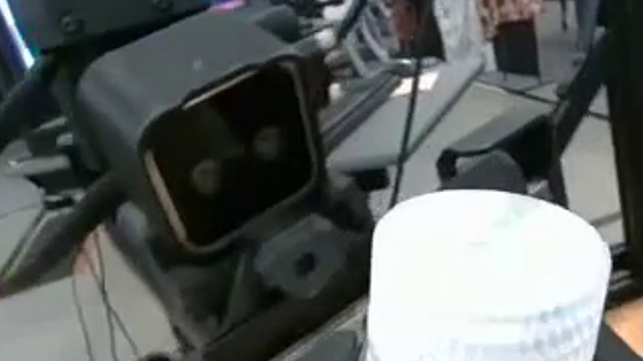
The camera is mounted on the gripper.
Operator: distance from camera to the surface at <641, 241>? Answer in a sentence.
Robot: From where the picture was taken, the surface at <641, 241> is about 21.2 in away.
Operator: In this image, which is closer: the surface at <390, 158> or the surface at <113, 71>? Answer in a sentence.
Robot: Between the surface at <390, 158> and the surface at <113, 71>, the one closer to the camera is the surface at <113, 71>.
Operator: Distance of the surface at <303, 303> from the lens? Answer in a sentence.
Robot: The picture puts the surface at <303, 303> at a depth of 7.2 in.
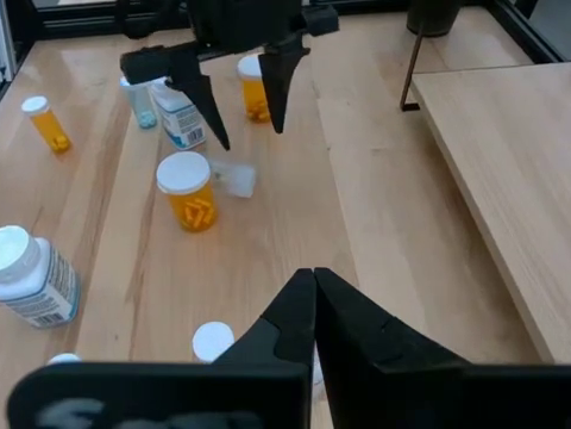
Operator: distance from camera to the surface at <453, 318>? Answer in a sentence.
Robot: From where the picture was taken, the surface at <453, 318> is about 12.2 in away.
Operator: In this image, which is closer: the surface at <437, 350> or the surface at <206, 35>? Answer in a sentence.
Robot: Between the surface at <437, 350> and the surface at <206, 35>, the one closer to the camera is the surface at <437, 350>.
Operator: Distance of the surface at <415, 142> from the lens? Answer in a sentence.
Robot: The picture puts the surface at <415, 142> at a depth of 17.1 in.
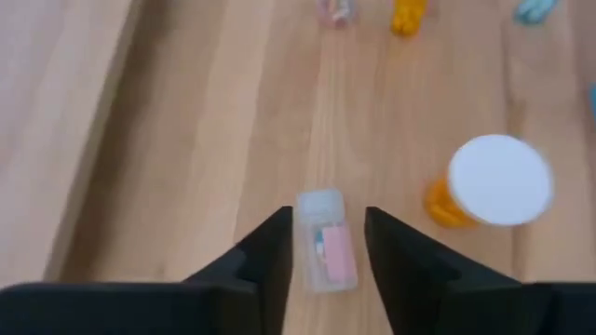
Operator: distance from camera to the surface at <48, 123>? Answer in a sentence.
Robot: From where the picture was taken, the surface at <48, 123> is about 8.2 in away.
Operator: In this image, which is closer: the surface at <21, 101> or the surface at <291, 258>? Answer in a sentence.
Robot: Between the surface at <21, 101> and the surface at <291, 258>, the one closer to the camera is the surface at <291, 258>.
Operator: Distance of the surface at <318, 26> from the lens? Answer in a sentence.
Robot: The picture puts the surface at <318, 26> at a depth of 10.0 in.
